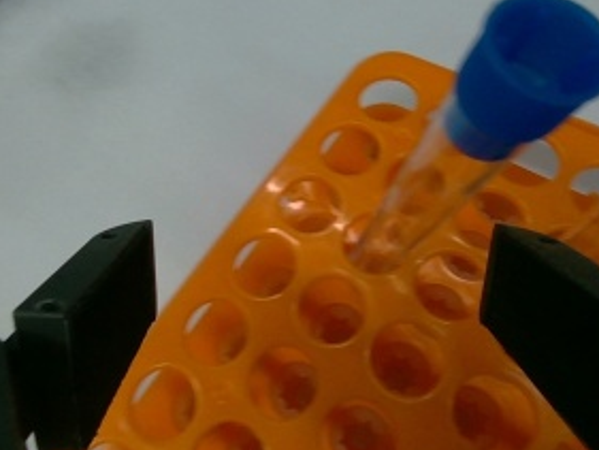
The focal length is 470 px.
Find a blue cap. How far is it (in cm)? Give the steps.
Location: (531, 60)
Endpoints: (485, 26), (558, 124)
Apparent size = √((558 − 485)² + (124 − 26)²) = 122 px
Real size ≈ 1.5 cm
Distance from the camera = focal length × real size ÷ apparent size = 470 × 1.5 ÷ 122 = 5.8 cm
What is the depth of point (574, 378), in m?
0.068
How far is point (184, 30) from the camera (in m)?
0.247
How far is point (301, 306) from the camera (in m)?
0.126
